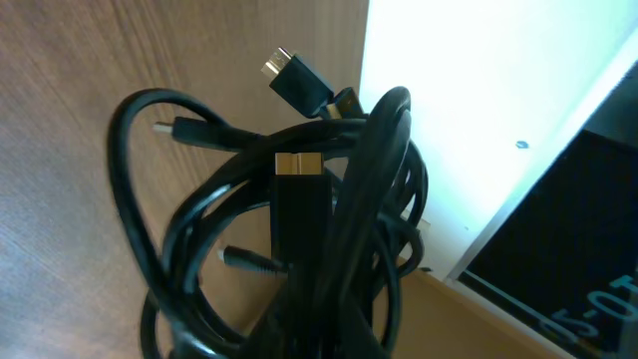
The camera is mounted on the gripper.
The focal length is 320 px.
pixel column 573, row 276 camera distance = 71cm.
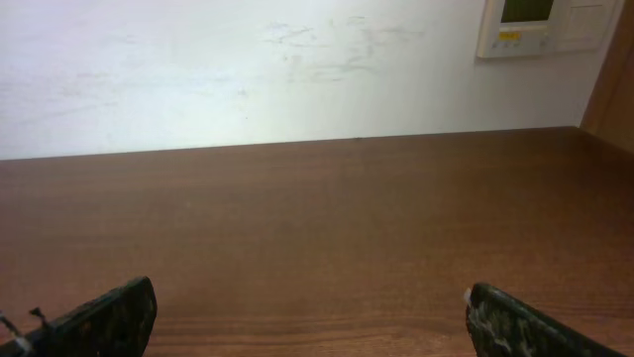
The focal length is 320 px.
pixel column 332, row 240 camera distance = 37cm.
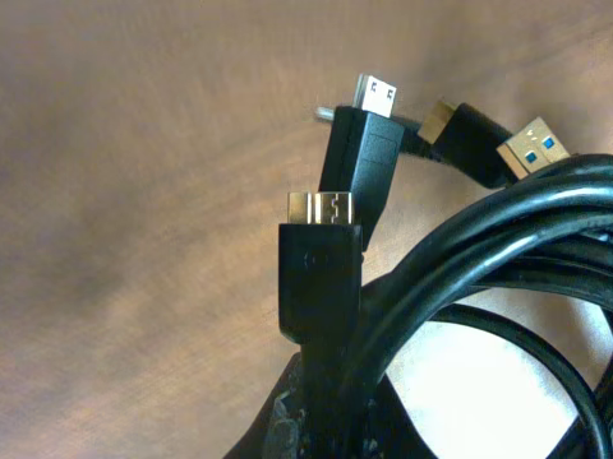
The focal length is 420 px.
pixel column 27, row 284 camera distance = 25cm.
